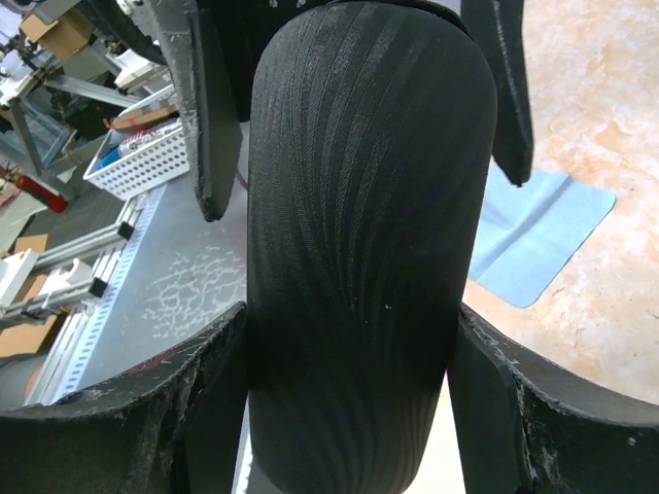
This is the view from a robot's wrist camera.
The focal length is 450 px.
**Question:** How far from the camera would you say the point at <124, 430> is? No need to be exact. Spell it out.
**Answer:** sixty-four millimetres

**Question:** What's the straight distance from the point at <207, 461> over to the point at <526, 302>? No need to be exact. Spell it out.
**Answer:** three hundred twenty-nine millimetres

**Question:** The point at <122, 181> vs the point at <222, 339>, which is nearer the lens?
**Answer:** the point at <222, 339>

**Question:** Has the point at <207, 461> got more than 240 millimetres of space between it and the camera?
**Answer:** no

**Question:** checking depth order, the point at <526, 302> or the point at <89, 36> nearer the camera?
**Answer:** the point at <526, 302>

